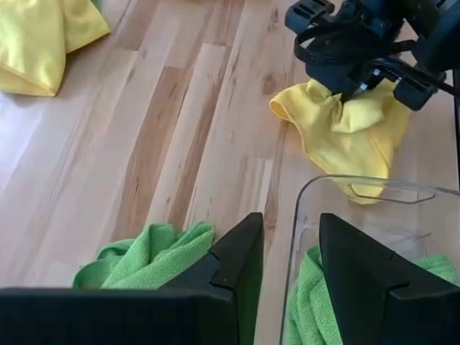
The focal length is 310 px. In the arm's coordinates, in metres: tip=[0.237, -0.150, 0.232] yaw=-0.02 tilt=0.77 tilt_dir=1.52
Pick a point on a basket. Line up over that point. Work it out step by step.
Basket: pixel (394, 195)
Going straight down, the gripper lands at: (272, 287)
Offset right in the picture ~ 0.147 m
Offset up in the picture ~ 0.102 m
Picture right, in the arm's axes = (cos(yaw), sin(yaw)) = (cos(-0.02), sin(-0.02)) = (1.000, -0.020)
Picture up, in the arm's axes = (-sin(yaw), cos(yaw)) = (0.020, 1.000)
Move = offset right * picture right + offset up * picture up = 0.147 * (1.000, -0.020) + 0.102 * (0.020, 1.000) = (0.149, 0.099) m
Target = tip + move = (0.237, -0.150) + (0.149, 0.099) = (0.386, -0.051) m
Length of the move = sqrt(0.149**2 + 0.099**2) = 0.179 m
Lined up already (within 0.02 m)? 0.179 >= 0.02, so no
